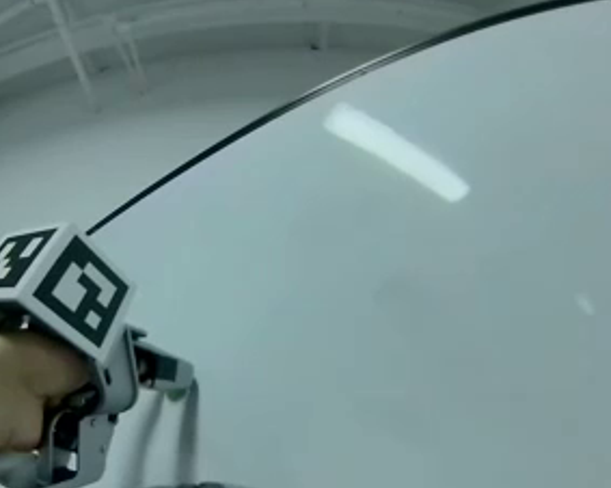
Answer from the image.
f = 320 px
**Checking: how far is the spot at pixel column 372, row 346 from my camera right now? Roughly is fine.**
The spot at pixel column 372, row 346 is at a depth of 23 cm.

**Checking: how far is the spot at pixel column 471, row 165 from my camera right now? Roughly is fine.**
The spot at pixel column 471, row 165 is at a depth of 28 cm.

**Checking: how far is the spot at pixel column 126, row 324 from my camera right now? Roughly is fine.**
The spot at pixel column 126, row 324 is at a depth of 18 cm.

